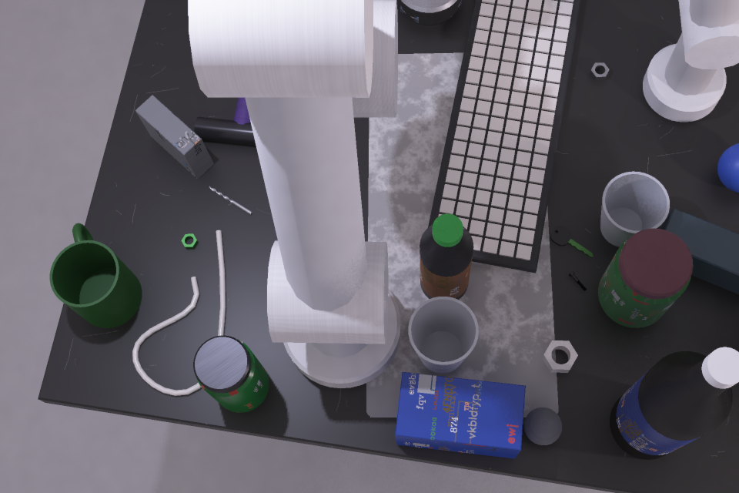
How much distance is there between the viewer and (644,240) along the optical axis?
3.244 ft

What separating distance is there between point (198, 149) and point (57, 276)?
21.2cm

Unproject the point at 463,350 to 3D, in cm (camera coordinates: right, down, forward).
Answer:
(10.3, 11.4, 106.6)

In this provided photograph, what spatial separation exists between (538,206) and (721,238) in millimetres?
201

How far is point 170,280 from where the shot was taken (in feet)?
3.720

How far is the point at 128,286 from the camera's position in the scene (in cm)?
107.7

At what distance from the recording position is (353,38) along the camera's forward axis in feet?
1.969

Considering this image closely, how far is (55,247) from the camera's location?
7.122 ft

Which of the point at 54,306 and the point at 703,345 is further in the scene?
the point at 54,306

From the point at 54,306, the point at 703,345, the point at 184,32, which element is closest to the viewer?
the point at 703,345

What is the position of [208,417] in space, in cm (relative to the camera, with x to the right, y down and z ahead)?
(-17.8, 19.0, 107.9)

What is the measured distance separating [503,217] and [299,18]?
0.568 metres

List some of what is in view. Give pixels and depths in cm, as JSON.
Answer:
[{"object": "mug", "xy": [92, 280], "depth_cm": 113.5}, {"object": "bottle", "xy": [675, 403], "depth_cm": 84.5}]

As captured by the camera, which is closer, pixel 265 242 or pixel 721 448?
pixel 721 448

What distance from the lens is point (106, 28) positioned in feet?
7.705

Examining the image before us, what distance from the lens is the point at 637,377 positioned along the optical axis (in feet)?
3.505

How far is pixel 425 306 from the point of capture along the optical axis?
1.010m

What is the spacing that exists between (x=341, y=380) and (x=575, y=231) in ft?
1.060
